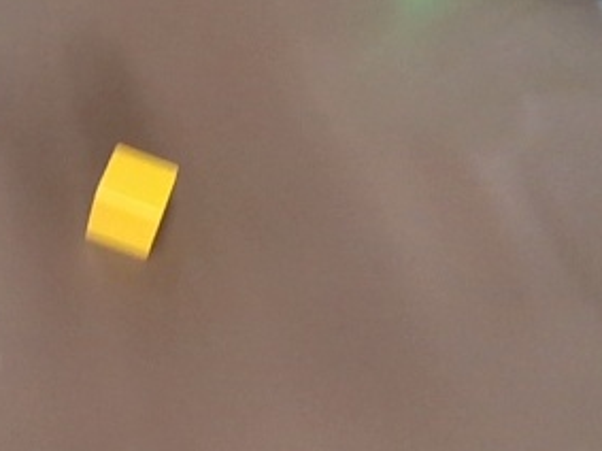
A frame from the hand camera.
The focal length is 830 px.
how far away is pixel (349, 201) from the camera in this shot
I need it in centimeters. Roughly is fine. 73 centimeters
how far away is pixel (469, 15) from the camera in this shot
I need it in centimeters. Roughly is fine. 98 centimeters
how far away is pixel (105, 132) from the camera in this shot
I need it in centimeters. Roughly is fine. 68 centimeters
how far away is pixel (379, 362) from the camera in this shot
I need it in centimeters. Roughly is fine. 63 centimeters
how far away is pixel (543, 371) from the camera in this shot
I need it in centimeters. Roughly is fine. 69 centimeters
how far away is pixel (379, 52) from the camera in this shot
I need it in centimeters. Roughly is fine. 88 centimeters
